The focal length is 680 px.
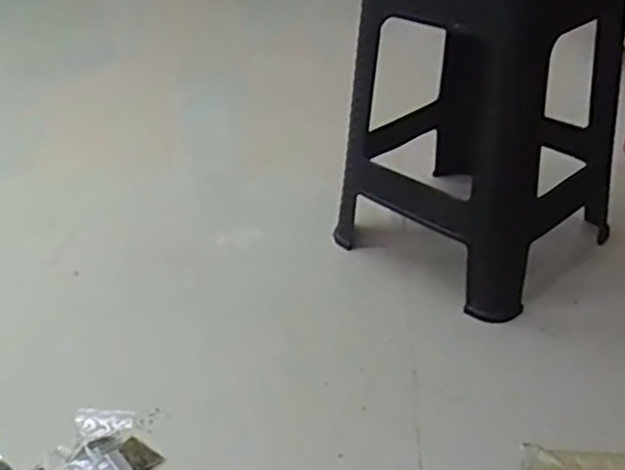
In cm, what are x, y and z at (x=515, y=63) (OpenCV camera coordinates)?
(26.9, -22.6, 89.8)

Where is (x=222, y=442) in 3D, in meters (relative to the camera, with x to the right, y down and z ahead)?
(-0.110, 0.255, 0.824)

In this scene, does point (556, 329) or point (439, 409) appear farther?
point (556, 329)

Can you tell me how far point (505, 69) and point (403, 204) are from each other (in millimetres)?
250

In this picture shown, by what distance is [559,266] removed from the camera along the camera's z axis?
0.98 m

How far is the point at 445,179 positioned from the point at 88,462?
29.88 inches

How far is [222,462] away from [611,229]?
0.79m

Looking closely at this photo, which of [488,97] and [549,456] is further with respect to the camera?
[488,97]

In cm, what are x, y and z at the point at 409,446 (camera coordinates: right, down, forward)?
(11.7, 25.6, 80.1)

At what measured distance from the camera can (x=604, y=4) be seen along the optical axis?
3.285 ft

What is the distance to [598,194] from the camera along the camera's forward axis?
117.4cm

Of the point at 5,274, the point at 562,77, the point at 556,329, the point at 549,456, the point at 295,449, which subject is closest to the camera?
the point at 549,456

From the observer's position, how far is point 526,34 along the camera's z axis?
870mm

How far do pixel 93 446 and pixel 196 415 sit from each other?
0.13 meters

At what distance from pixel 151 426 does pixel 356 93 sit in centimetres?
56.8

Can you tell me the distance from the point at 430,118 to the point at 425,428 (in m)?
0.56

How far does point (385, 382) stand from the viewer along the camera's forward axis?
34.47 inches

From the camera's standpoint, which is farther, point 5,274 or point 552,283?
point 5,274

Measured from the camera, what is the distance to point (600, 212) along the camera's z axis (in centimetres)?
117.9

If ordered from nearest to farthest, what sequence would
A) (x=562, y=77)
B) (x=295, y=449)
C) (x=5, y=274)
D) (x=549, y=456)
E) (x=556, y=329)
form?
1. (x=549, y=456)
2. (x=295, y=449)
3. (x=556, y=329)
4. (x=562, y=77)
5. (x=5, y=274)

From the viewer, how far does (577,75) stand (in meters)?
1.11

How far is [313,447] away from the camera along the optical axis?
2.636 feet

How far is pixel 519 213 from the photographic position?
3.115 feet
